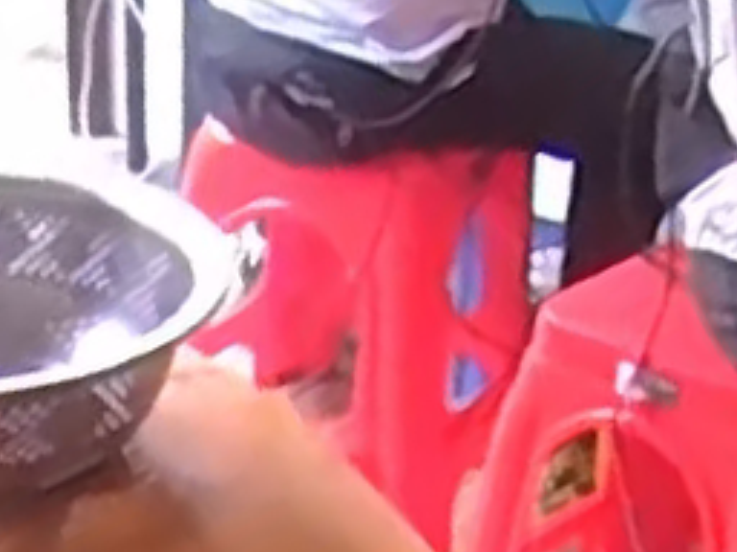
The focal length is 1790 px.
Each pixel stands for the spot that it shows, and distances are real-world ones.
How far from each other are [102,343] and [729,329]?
84.1 cm

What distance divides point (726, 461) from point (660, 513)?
0.099 m

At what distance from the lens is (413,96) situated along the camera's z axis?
6.366 ft

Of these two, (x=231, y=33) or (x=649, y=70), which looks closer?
(x=649, y=70)

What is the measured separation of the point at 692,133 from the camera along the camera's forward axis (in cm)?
160.2

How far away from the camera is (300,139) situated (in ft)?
6.299

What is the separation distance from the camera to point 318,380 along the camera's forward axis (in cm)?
240.0

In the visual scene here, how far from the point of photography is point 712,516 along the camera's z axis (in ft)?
5.193

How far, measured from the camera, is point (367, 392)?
2.107 m

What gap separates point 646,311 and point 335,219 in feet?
1.796

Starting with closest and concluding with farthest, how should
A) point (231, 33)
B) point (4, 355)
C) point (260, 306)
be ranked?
1. point (4, 355)
2. point (231, 33)
3. point (260, 306)

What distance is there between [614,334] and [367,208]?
0.444 metres

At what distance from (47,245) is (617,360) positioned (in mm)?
841

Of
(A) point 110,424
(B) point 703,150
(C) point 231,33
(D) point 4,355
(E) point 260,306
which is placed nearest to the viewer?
(A) point 110,424

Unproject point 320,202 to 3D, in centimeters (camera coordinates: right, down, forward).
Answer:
(-5.4, -8.3, 203.1)

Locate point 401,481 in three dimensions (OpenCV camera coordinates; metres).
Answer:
(0.038, 0.241, 2.109)

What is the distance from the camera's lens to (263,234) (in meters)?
2.486

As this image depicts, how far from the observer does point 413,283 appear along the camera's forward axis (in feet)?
6.762

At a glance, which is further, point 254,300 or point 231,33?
point 254,300

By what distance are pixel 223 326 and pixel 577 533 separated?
0.714 m

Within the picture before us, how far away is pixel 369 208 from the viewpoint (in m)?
1.974

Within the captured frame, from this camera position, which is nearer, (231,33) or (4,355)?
(4,355)

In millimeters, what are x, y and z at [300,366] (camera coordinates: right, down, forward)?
(-96, 129, 2552)
